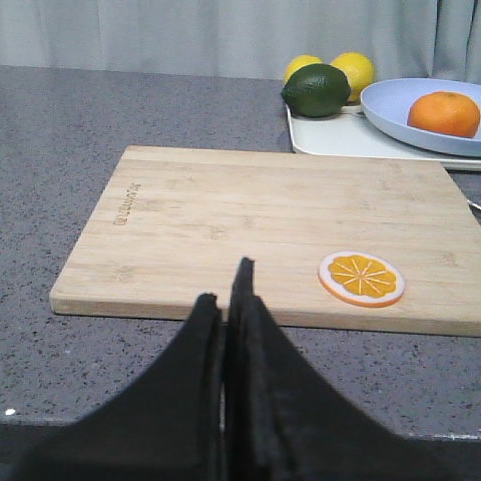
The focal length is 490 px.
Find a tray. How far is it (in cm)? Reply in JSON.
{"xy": [346, 134], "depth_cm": 61.2}
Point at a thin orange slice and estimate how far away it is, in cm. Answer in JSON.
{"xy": [359, 278], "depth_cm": 34.1}
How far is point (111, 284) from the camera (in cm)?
33.1
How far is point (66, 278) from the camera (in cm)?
33.4
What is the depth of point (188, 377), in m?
0.08
